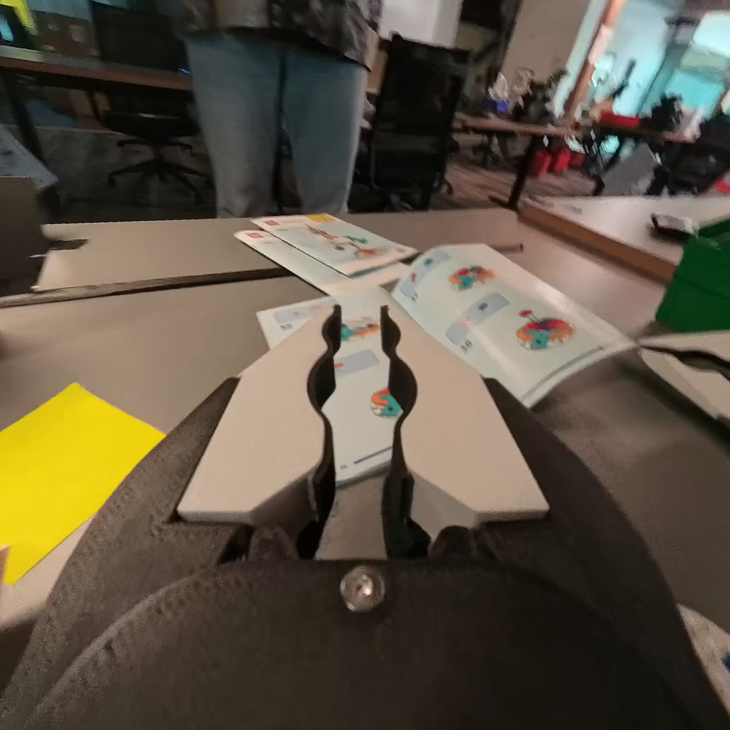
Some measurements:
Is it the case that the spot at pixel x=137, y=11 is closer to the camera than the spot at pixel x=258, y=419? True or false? False.
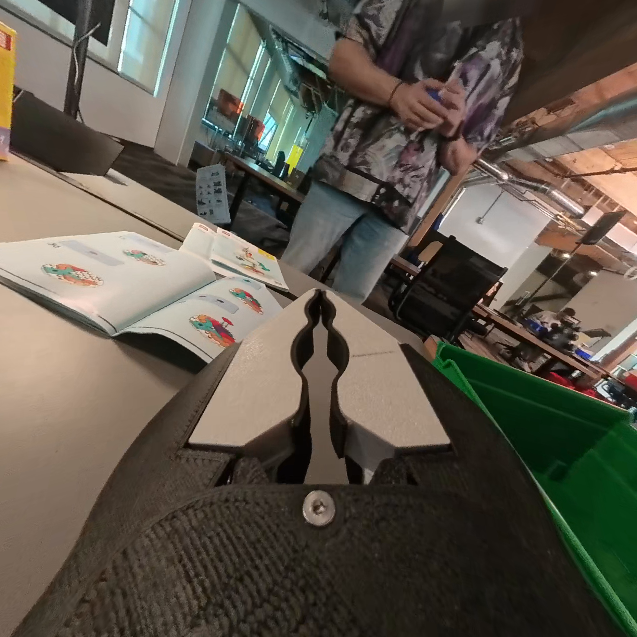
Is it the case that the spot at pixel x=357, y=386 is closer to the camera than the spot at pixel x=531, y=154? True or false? True.
